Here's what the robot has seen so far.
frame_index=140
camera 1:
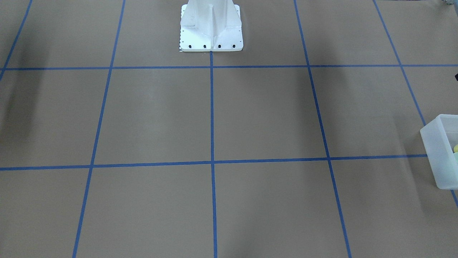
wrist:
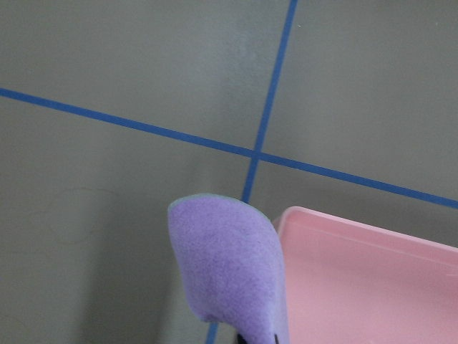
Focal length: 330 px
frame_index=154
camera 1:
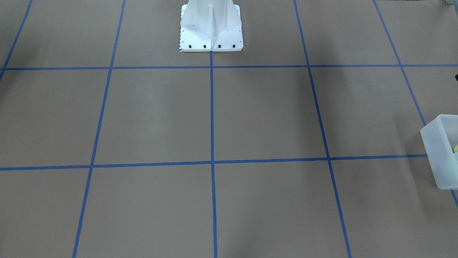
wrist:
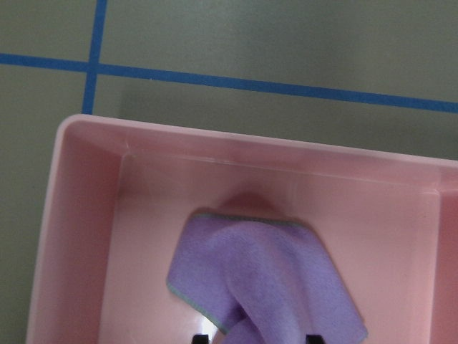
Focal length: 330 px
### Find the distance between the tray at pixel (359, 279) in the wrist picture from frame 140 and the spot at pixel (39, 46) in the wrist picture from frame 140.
50.8 cm

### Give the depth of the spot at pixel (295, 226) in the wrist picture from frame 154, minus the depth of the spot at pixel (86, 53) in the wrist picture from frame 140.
-12.9 cm

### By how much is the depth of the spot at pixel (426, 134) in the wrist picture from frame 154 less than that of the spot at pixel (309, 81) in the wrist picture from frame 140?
13.1 cm

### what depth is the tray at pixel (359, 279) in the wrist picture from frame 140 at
41.0 cm

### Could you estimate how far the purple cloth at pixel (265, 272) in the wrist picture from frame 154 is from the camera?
24.4 cm

